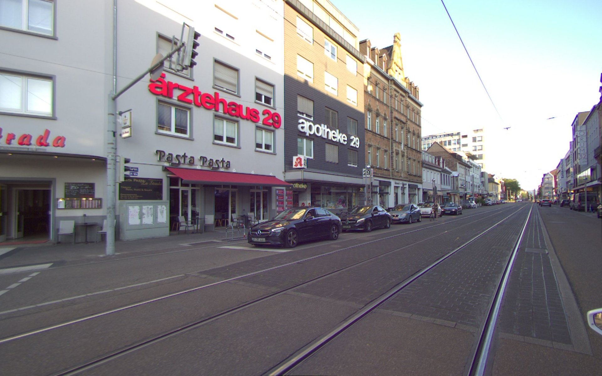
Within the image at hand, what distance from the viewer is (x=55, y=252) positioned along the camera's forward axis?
982cm

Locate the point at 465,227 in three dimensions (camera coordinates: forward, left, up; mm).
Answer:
(15321, -8055, -1767)

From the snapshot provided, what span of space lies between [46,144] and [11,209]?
142 inches

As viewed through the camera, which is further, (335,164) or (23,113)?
(335,164)

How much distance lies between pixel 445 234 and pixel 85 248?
13.5 meters

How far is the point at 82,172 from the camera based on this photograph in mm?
12579

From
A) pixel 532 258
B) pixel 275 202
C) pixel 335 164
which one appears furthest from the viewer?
pixel 335 164

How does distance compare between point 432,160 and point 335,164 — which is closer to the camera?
point 335,164

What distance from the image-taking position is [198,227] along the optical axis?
54.3 ft

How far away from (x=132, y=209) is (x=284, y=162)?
1123 centimetres

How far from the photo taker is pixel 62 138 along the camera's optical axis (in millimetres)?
12158

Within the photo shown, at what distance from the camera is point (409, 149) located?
151 feet

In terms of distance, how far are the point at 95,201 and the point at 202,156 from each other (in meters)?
5.57

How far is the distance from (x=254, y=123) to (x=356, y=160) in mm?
14516

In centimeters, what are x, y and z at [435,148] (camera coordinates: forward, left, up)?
(7739, -3307, 1008)

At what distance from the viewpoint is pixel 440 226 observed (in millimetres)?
15921

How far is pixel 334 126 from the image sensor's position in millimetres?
28378

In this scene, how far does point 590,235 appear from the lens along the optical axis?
12375mm

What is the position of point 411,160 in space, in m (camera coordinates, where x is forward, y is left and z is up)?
(46.32, -16.22, 4.32)

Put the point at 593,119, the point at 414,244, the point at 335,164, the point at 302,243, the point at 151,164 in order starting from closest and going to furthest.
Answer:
the point at 414,244 → the point at 302,243 → the point at 151,164 → the point at 335,164 → the point at 593,119

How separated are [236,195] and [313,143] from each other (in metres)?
9.13

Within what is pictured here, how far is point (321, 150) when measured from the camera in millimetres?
26119

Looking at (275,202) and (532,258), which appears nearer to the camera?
(532,258)
